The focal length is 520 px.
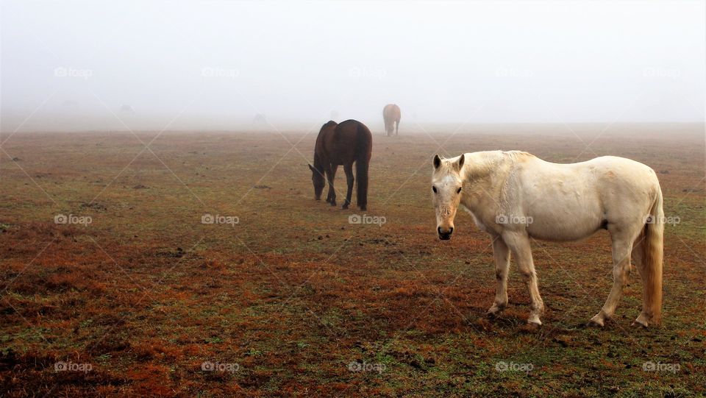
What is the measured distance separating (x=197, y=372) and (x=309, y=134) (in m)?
60.3

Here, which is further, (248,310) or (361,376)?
(248,310)

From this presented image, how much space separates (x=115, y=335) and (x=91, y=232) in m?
6.18

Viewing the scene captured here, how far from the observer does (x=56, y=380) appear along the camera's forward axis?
509 cm

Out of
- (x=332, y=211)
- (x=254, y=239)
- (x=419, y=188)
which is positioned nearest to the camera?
(x=254, y=239)

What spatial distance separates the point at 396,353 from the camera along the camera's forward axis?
5.89 metres

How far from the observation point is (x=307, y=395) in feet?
16.3

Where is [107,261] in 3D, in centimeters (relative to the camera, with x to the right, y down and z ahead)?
(-441, 112, 938)

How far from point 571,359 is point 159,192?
14.3 m

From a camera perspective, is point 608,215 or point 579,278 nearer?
point 608,215

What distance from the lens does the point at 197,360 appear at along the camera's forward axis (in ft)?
18.5

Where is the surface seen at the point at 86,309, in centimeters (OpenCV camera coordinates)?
(-361, 149, 708)

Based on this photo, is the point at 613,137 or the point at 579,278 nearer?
the point at 579,278

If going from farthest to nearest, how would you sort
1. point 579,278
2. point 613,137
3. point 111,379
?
point 613,137 > point 579,278 > point 111,379

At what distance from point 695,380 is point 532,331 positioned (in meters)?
1.74

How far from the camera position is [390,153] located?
31312mm

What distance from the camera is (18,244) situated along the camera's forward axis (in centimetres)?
1023

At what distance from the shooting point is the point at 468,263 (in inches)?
381

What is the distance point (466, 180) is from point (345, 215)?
25.7ft

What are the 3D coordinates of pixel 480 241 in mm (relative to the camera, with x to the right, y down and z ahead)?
(2754, 921, 11297)

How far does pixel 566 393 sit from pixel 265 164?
72.1 ft

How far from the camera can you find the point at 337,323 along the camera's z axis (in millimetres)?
6801

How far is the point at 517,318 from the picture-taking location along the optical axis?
6.91 metres
